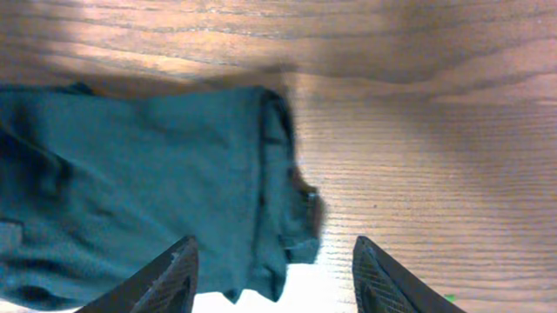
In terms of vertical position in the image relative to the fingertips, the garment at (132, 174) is further up.
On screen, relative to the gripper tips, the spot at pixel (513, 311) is lower.
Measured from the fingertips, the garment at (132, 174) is 0.17 m away.
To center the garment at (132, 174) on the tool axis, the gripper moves 0.11 m to the left and 0.03 m down.
